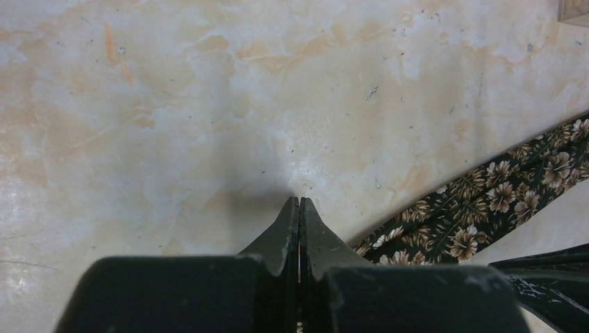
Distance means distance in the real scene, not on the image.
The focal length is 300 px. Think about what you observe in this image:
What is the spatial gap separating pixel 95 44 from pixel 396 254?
17.6 centimetres

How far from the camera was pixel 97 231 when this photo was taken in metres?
0.123

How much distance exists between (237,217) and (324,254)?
0.070m

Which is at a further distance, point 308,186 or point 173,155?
point 308,186

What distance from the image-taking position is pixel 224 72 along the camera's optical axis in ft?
0.443

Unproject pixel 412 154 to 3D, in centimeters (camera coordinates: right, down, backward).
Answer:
(6.8, -0.7, -18.1)

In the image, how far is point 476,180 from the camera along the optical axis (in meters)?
0.196

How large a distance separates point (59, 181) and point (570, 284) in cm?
24.3

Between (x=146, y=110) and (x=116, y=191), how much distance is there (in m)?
0.036

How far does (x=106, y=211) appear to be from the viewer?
0.123m

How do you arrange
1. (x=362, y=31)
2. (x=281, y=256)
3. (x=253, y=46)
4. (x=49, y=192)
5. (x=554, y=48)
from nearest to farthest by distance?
(x=281, y=256), (x=49, y=192), (x=253, y=46), (x=362, y=31), (x=554, y=48)

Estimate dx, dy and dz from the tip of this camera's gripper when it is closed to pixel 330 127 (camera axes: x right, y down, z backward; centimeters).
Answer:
(1.6, -4.0, -0.9)

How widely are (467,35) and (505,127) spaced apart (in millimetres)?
71

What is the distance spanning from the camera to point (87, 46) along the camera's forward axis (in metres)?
0.115

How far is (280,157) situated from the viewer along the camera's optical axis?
149 mm

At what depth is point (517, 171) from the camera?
210mm

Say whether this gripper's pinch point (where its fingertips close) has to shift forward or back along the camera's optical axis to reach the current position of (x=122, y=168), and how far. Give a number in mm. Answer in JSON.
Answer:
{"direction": "back", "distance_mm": 26}

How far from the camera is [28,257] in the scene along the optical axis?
115mm

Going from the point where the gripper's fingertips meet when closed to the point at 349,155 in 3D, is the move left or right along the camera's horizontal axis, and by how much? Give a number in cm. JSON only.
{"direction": "right", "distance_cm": 2.7}

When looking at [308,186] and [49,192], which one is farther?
[308,186]

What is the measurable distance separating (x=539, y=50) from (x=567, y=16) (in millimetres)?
32

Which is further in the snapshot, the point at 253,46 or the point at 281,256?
the point at 253,46

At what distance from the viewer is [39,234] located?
115mm

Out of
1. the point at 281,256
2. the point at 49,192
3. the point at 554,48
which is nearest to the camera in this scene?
the point at 281,256

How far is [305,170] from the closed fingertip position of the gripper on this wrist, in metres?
0.019

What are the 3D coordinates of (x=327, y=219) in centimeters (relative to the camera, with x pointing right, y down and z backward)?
(1.5, 2.9, -16.3)

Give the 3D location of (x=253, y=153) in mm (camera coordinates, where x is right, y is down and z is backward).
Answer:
(-22, -6, -144)
